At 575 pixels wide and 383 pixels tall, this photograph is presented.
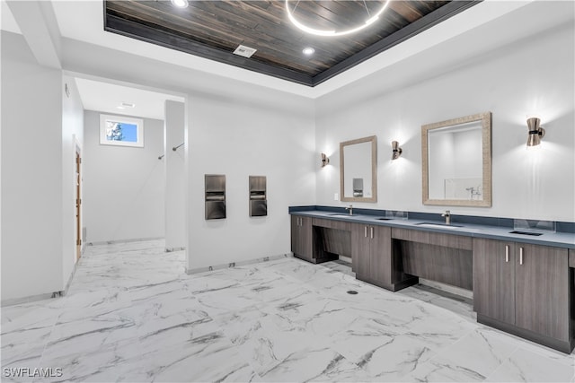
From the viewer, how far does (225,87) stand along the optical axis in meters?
4.60

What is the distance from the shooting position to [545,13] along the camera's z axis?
2611 millimetres

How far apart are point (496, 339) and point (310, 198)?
146 inches

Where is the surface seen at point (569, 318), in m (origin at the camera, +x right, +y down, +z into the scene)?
(2.18, 0.99, 2.17)

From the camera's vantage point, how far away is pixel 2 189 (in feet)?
10.3

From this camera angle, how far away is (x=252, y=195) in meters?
4.92

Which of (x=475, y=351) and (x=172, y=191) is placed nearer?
(x=475, y=351)

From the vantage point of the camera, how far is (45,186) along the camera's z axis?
11.0ft

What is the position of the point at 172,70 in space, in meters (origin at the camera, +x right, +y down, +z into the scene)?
(-1.69, -1.77, 4.09)

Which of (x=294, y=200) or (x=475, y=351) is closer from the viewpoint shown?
(x=475, y=351)

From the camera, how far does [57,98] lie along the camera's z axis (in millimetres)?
3400

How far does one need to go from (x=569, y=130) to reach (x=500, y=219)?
102 cm

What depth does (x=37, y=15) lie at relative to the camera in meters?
2.41

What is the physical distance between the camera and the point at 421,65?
3.67 meters

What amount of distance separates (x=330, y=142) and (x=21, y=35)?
14.9 ft

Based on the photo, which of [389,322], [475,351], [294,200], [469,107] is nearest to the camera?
[475,351]

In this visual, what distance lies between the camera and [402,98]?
405 centimetres

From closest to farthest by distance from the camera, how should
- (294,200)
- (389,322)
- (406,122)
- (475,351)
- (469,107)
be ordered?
(475,351) → (389,322) → (469,107) → (406,122) → (294,200)

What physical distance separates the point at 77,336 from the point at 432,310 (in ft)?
11.3

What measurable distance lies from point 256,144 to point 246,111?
1.95 ft

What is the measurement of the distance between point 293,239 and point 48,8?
14.8 feet

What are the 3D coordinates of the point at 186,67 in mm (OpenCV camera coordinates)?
(-1516, -1860, 4199)
